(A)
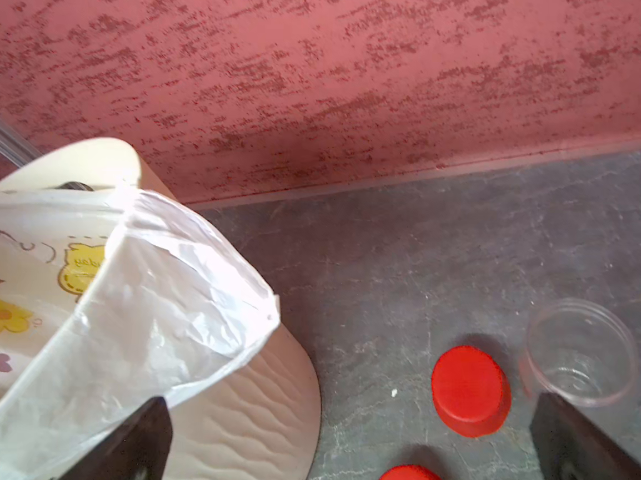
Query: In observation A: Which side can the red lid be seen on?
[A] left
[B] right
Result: B
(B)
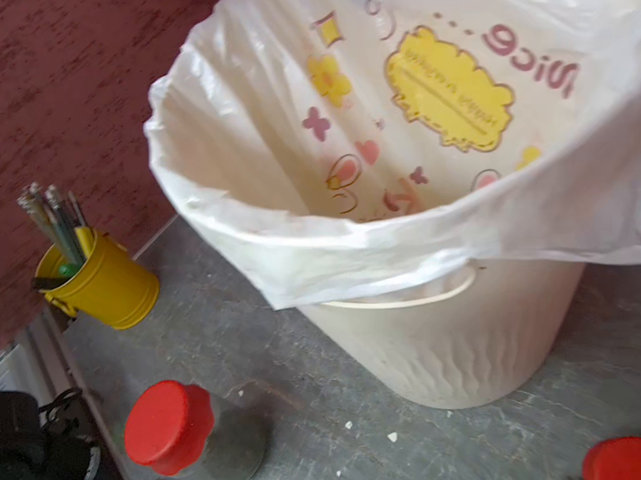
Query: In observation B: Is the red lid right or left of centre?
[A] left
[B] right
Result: B
